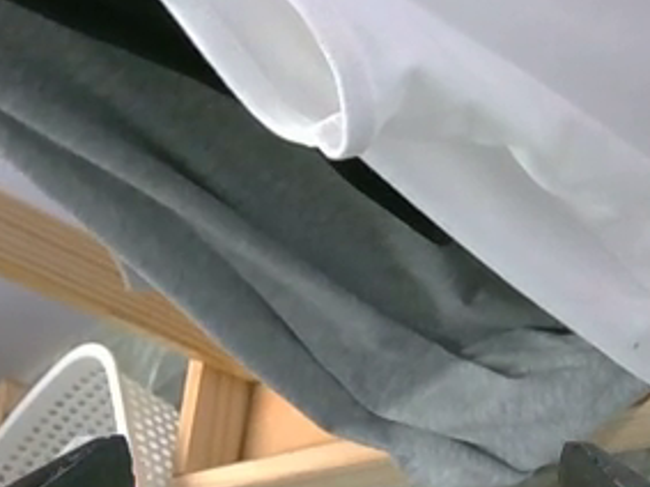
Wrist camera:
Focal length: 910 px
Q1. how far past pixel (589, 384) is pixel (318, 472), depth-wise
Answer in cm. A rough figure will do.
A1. 15 cm

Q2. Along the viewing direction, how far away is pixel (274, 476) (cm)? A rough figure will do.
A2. 53 cm

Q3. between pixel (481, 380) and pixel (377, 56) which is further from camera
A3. Pixel (481, 380)

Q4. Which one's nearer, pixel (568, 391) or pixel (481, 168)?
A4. Pixel (481, 168)

